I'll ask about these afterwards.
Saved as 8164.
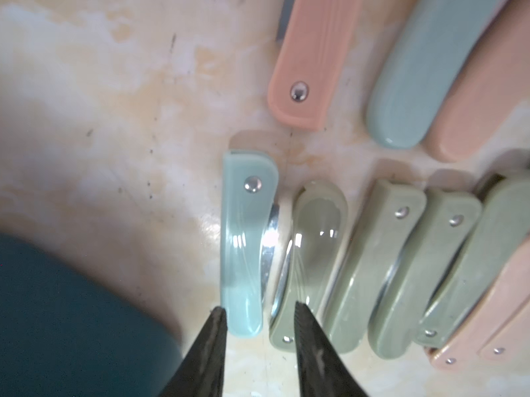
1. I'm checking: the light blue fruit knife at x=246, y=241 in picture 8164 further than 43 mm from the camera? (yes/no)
Yes
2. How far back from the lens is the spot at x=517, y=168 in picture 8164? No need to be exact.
Maybe 96 mm.
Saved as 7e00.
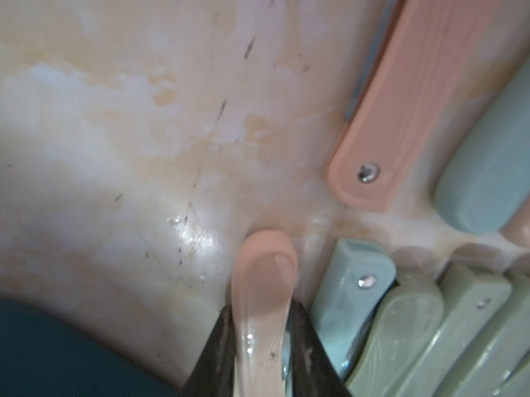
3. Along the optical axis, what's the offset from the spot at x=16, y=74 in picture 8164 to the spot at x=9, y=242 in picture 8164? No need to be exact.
23 mm behind.
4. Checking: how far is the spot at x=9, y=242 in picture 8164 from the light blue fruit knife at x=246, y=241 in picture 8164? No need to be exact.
I get 107 mm.
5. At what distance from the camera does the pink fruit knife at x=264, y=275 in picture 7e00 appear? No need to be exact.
That's 81 mm.
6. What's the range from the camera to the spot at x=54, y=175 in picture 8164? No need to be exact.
About 92 mm.
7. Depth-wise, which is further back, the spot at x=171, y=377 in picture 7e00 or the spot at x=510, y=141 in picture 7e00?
Looks like the spot at x=171, y=377 in picture 7e00.
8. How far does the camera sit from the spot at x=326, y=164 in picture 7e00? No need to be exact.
Its depth is about 71 mm.
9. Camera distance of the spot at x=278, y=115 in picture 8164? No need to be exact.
Depth: 77 mm.
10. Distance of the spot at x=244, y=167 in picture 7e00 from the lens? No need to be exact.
I'd estimate 72 mm.
